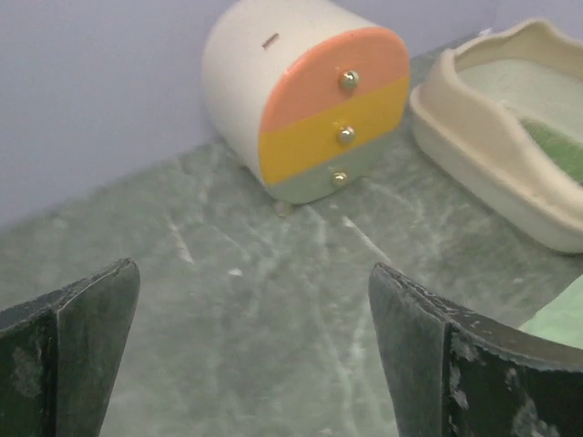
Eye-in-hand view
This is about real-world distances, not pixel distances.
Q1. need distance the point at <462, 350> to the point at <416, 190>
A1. It's about 0.567 m.

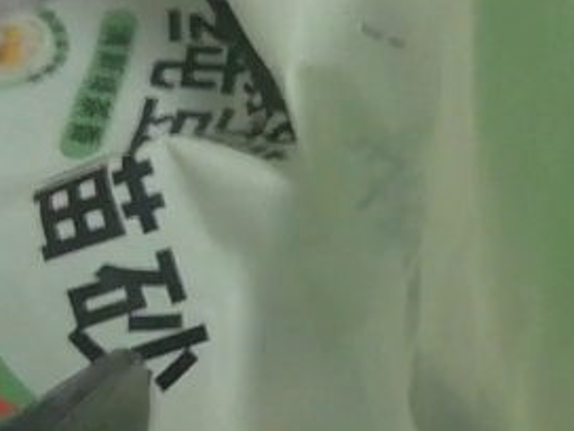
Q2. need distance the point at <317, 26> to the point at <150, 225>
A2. It's about 0.053 m.

